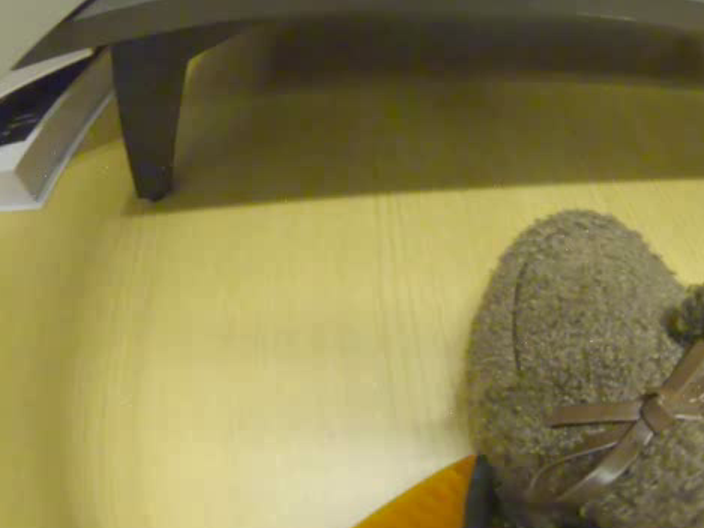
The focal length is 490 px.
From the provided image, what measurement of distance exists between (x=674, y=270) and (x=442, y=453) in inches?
5.45

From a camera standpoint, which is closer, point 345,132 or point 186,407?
point 186,407

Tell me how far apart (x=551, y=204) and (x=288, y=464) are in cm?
17.6

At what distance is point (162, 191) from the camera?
25.1 cm

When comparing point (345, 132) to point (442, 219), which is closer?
point (442, 219)

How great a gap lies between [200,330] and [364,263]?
8.2cm

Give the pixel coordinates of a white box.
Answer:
(20, 158)

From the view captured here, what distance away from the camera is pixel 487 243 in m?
0.205

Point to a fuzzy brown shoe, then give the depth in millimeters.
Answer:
[607,377], 108 millimeters

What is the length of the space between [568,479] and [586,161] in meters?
0.193

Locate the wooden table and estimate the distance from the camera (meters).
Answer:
[186, 332], 0.206 meters

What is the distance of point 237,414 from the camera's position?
182 millimetres

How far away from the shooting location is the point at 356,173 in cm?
24.0

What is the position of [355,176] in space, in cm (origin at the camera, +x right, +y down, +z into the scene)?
(0.0, -5.0, 24.0)

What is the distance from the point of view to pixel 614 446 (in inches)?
3.65

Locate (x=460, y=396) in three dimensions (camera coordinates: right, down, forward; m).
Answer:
(0.038, 0.057, 0.170)

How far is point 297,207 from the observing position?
0.768ft

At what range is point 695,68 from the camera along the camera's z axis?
265 millimetres

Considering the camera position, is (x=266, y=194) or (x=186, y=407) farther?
(x=266, y=194)

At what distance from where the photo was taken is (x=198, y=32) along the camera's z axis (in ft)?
0.635
